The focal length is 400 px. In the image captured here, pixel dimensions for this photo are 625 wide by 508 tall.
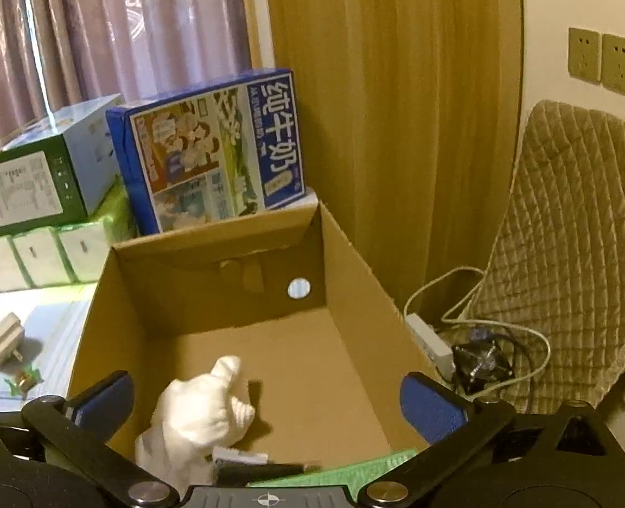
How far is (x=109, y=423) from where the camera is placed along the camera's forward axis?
9.2 centimetres

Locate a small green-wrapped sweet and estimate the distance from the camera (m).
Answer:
[24,381], 0.355 m

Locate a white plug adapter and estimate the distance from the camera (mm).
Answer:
(2,338), 365 mm

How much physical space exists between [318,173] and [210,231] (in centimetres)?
40.7

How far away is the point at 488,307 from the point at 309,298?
21.10 inches

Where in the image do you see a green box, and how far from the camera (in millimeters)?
[34, 184], 448 millimeters

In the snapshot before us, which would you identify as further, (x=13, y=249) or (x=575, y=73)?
(x=575, y=73)

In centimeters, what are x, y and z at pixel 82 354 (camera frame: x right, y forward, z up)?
(-15.5, 23.9, -6.8)

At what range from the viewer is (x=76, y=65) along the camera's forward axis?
120.9 cm

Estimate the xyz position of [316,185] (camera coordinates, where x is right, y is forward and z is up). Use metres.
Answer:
(0.009, 0.758, 0.128)

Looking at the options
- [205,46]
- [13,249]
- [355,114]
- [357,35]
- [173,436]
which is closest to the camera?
[173,436]

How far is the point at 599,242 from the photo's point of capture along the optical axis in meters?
0.507

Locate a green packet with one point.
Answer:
(355, 471)

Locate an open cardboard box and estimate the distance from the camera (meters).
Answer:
(355, 271), 0.328 meters

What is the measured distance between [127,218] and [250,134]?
221 mm

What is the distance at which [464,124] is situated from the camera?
2.448 feet

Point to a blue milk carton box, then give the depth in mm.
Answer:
(214, 152), 553 mm

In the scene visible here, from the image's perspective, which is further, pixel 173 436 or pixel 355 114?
pixel 355 114

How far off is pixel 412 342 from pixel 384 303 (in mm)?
46

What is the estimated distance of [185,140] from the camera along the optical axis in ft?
1.686

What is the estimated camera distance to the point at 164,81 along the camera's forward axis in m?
1.309

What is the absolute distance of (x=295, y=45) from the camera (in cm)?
62.2

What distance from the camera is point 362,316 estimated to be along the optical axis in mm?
334
